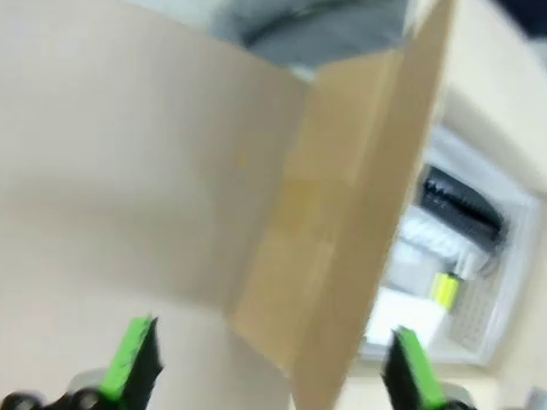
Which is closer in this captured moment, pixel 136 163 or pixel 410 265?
pixel 136 163

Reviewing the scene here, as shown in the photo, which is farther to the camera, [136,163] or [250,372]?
[250,372]

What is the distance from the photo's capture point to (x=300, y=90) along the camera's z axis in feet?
1.242

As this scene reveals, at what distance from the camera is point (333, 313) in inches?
9.48

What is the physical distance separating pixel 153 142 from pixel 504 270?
1.468 ft

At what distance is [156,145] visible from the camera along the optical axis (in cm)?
31.9

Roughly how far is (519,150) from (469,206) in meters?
0.104

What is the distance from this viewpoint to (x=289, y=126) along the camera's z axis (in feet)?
1.237

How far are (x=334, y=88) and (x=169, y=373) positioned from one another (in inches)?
11.28

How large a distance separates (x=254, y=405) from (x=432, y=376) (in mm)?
339

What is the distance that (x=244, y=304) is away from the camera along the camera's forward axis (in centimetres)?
35.8

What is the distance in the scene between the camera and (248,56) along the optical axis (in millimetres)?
348

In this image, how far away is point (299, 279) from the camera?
0.994 feet

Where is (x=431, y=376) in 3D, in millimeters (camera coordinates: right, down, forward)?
(45, 48, 107)

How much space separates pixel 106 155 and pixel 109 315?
128mm

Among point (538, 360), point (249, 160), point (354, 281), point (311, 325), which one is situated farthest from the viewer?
point (538, 360)

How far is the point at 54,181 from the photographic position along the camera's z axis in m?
0.282

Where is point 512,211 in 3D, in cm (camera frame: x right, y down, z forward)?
(32.0, 0.5, 50.4)

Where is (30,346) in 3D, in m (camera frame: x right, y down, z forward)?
(-0.192, 0.111, 0.283)

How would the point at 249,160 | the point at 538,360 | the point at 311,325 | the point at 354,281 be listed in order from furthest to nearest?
the point at 538,360 > the point at 249,160 > the point at 311,325 > the point at 354,281

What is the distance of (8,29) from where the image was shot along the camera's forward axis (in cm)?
24.9

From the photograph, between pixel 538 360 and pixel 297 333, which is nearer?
pixel 297 333

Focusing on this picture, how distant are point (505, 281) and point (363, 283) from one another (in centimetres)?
37.3
